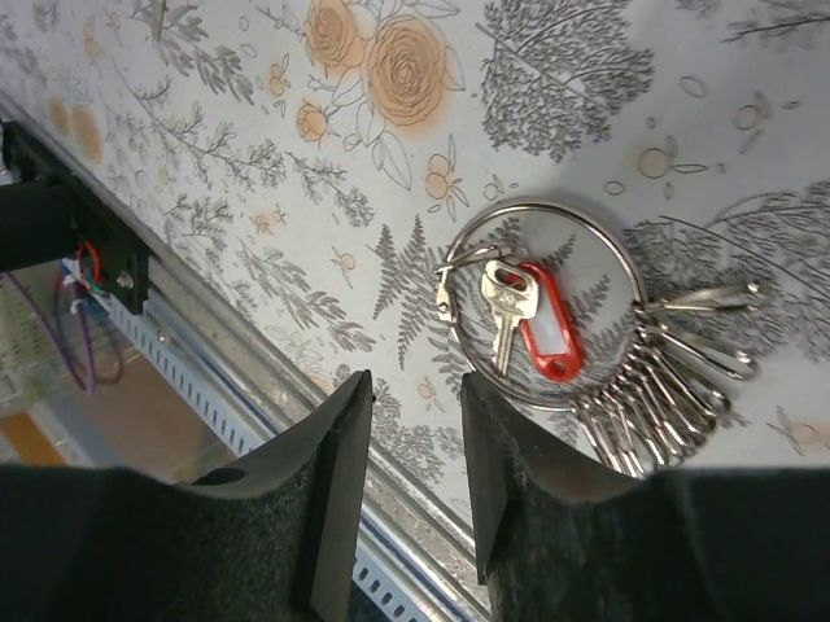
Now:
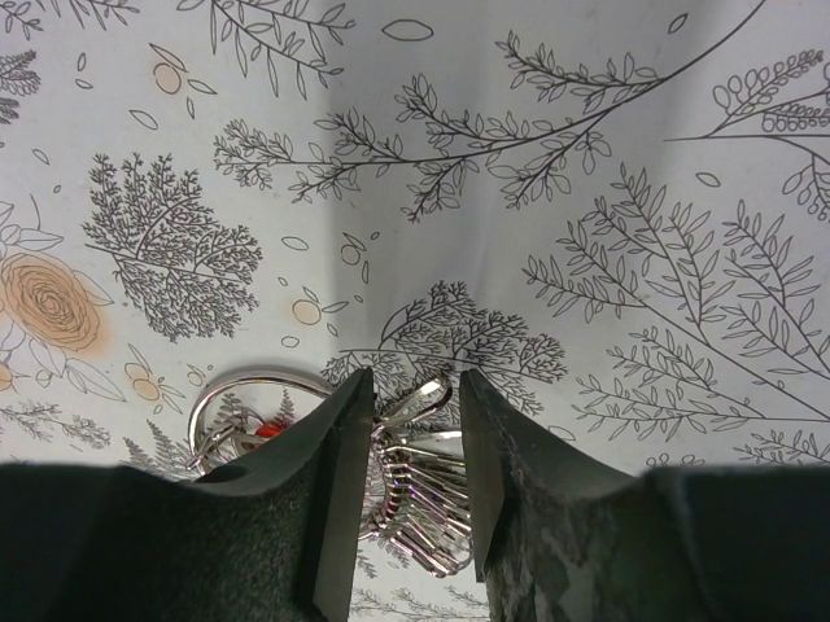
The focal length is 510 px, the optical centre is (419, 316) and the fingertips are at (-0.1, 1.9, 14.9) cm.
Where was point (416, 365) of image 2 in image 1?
[734, 260]
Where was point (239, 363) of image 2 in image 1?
[546, 191]
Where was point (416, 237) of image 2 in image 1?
out of view
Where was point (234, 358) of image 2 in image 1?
[544, 184]
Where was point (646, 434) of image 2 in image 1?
out of view
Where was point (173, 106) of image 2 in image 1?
out of view
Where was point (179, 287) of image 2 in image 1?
[539, 94]
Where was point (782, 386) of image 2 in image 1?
out of view
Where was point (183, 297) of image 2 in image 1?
[536, 106]
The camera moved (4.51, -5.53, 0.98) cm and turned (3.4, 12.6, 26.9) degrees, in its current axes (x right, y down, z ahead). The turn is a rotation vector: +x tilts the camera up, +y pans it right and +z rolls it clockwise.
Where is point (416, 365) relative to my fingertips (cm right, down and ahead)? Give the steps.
Match in image 1: (734, 260)
Lens distortion: small
Corrected for the turn = (734, 260) rotated by (-3.4, -12.6, -26.9) degrees = (552, 195)
Shift in y = 195 − 365 = -170 px
Pixels from centre = 195 − 316 = -121 px
Depth = (focal length × move down − pixels from centre × move ahead) ÷ shift = (510 × (-5.53) − (-121) × 0.98) ÷ (-170) = (-2820.3 − (-118.58)) ÷ (-170) = -2701.72 ÷ (-170) = 15.9 cm
Right of the camera = (x − centre x) × depth ÷ focal length = (416 − 419) × 15.9 ÷ 510 = -0.1 cm
Down from the camera = (y − centre y) × depth ÷ focal length = (365 − 316) × 15.9 ÷ 510 = 1.5 cm
From the fingertips = (right, down, depth) − fingertips = (-0.1, 1.5, 15.9) − (-0.1, 1.9, 14.9) = (0.0, -0.4, 1.0) cm
Between the fingers? maybe
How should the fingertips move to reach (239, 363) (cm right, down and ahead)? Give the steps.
Match in image 1: (546, 191)
Lens distortion: small
Corrected for the turn = (546, 191) rotated by (-3.4, -12.6, -26.9) degrees = (374, 207)
Shift in y = 207 − 363 = -156 px
Pixels from centre = 207 − 316 = -109 px
Depth = (focal length × move down − pixels from centre × move ahead) ÷ shift = (510 × (-5.53) − (-109) × 0.98) ÷ (-156) = (-2820.3 − (-106.82)) ÷ (-156) = -2713.48 ÷ (-156) = 17.4 cm
Right of the camera = (x − centre x) × depth ÷ focal length = (239 − 419) × 17.4 ÷ 510 = -6.1 cm
Down from the camera = (y − centre y) × depth ÷ focal length = (363 − 316) × 17.4 ÷ 510 = 1.6 cm
From the fingertips = (right, down, depth) − fingertips = (-6.1, 1.6, 17.4) − (-0.1, 1.9, 14.9) = (-6.0, -0.3, 2.5) cm
Between the fingers? no
